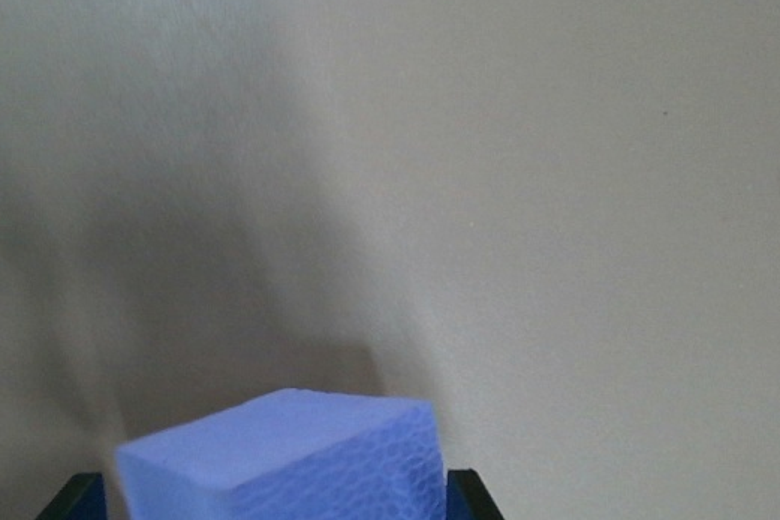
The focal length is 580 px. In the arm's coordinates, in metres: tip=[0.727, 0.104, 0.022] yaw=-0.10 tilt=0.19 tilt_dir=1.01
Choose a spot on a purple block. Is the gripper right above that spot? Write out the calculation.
Purple block: pixel (298, 508)
Where the gripper would land: (276, 481)
Gap right in the image ≈ 0.003 m
Gap up in the image ≈ 0.007 m, ignoring height (the point only appears below the landing spot because of the viewpoint)
Image right, in the arm's axes = (cos(yaw), sin(yaw)) = (cos(-0.10), sin(-0.10)) = (0.995, -0.100)
Image up, in the arm's axes = (-sin(yaw), cos(yaw)) = (0.100, 0.995)
Move = gap right * image right + gap up * image up = 0.003 * (0.995, -0.100) + 0.007 * (0.100, 0.995) = (0.004, 0.007) m
New position = tip + move = (0.727, 0.104) + (0.004, 0.007) = (0.731, 0.111) m
Length of the move = sqrt(0.004^2 + 0.007^2) = 0.008 m
Lined up (within 0.02 m)? 0.008 < 0.02, so yes
